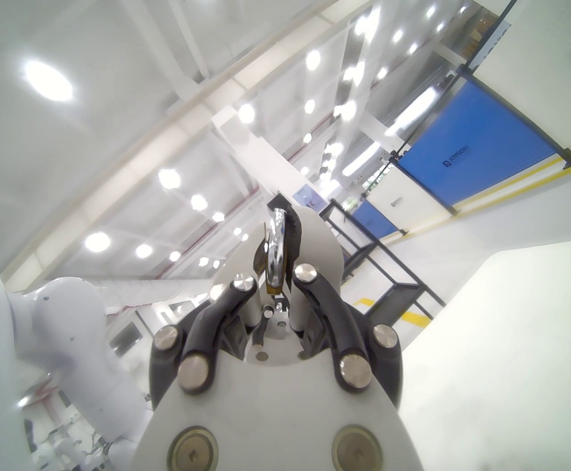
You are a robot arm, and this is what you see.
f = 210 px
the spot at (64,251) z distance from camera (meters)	2.67
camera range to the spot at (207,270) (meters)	6.74
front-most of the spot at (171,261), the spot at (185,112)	spot at (185,112)
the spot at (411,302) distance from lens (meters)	1.14
